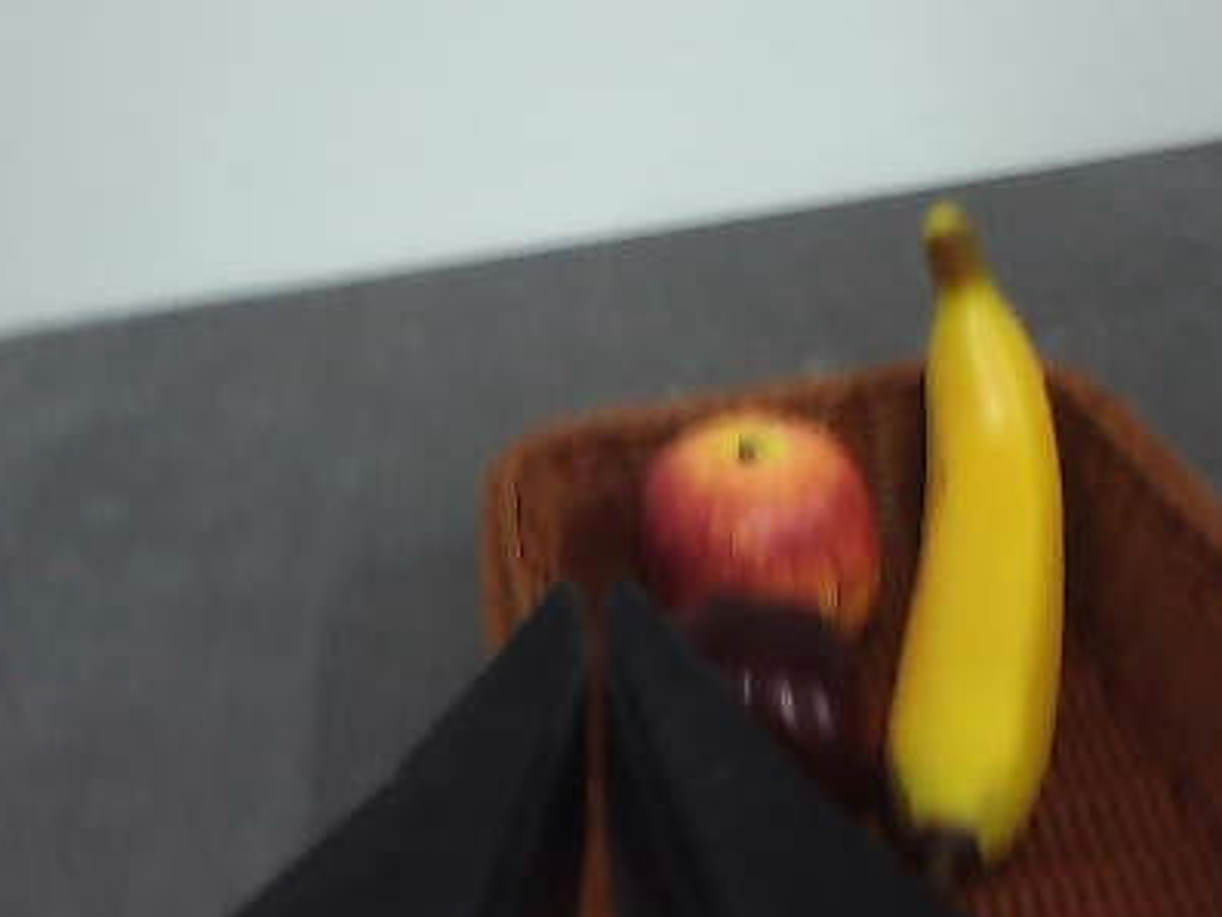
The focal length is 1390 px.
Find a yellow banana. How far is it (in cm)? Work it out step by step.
Position in the image: (974, 715)
Endpoints: (923, 538), (1061, 548)
Size in the image = √((1061 - 923)² + (548 - 538)²) = 138 px
Actual size ≈ 3.6 cm
Depth = focal length × actual size / size in the image = 1390 × 3.6 / 138 = 36.3 cm
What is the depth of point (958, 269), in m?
0.42
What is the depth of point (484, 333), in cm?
67.8
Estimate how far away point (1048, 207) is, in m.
0.73
